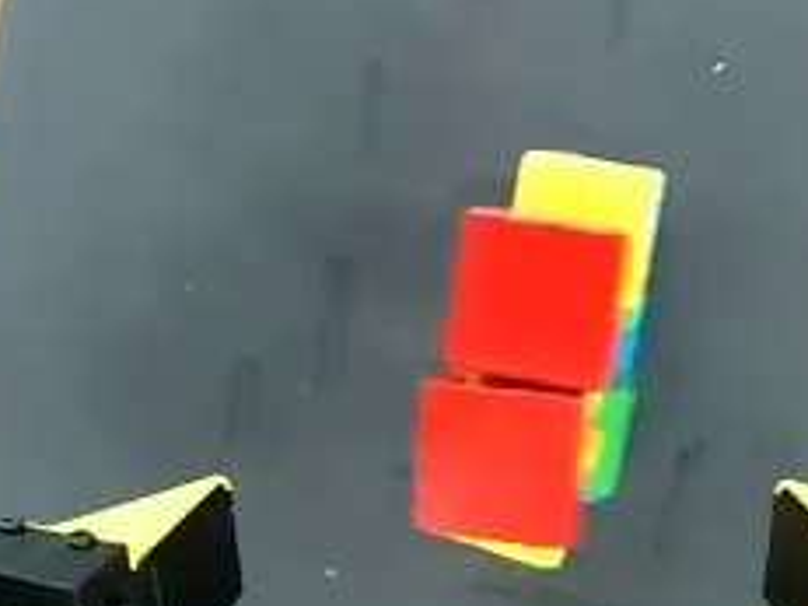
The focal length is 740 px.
What's the actual width across the red cube at (529, 285)? [inches]

1.2 inches

